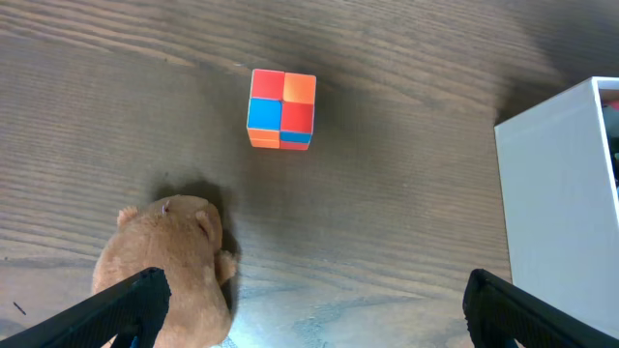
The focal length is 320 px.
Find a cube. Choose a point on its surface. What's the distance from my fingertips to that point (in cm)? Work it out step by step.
Where the fingertips would meet: at (308, 285), depth: about 9.5 cm
Cube: at (282, 95), depth: about 24.0 cm
Ahead = object depth - fingertip depth = 24.0 - 9.5 = 14.5 cm
Right of the fingertips: about -2.1 cm
Down from the fingertips: about -9.4 cm
Total distance = sqrt(ahead^2 + right^2 + down^2) = sqrt(14.5^2 + (-2.1)^2 + (-9.4)^2) = 17.4 cm
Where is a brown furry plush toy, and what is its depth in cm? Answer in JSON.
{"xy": [166, 238], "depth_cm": 18.9}
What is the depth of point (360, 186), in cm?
28.6
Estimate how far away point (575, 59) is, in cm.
34.2
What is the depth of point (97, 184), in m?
0.261
